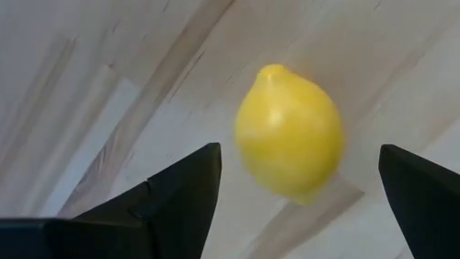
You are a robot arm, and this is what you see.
1. what sideways move puts the gripper in line with the yellow lemon? Answer in a sentence.
That's 0.4 centimeters to the left.
2. In the tool frame, what's the up-or-down component of the offset to the yellow lemon from the tool axis? Answer in a sentence.
That's 1.2 centimeters up, gripper frame.
3. From the camera, how far is the yellow lemon? Answer in a sentence.
It's 10.3 centimeters away.
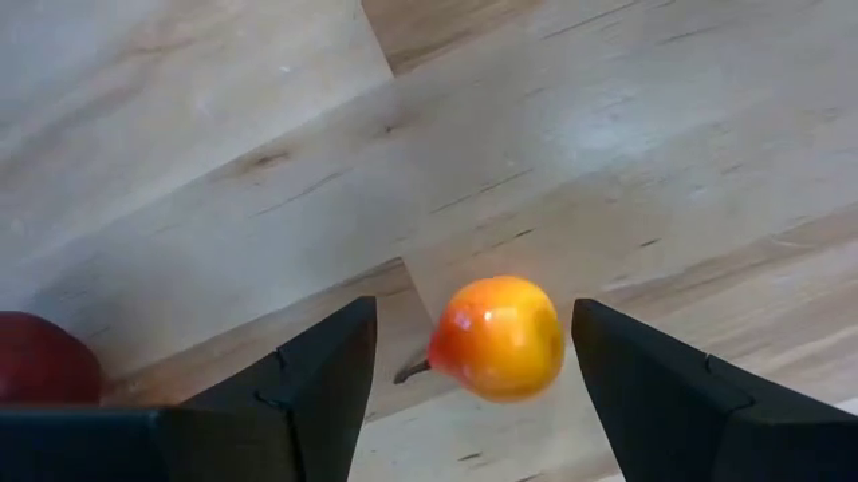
4. what sideways move puts the gripper in line with the small orange-yellow fruit? Answer in a sentence.
That's 0.6 centimeters to the right.
5. In the tool frame, what's the up-or-down component of the offset to the small orange-yellow fruit from the tool axis? Answer in a sentence.
That's 0.4 centimeters down, gripper frame.
6. From the camera, how far is the small orange-yellow fruit? Answer in a sentence.
It's 10.9 centimeters away.
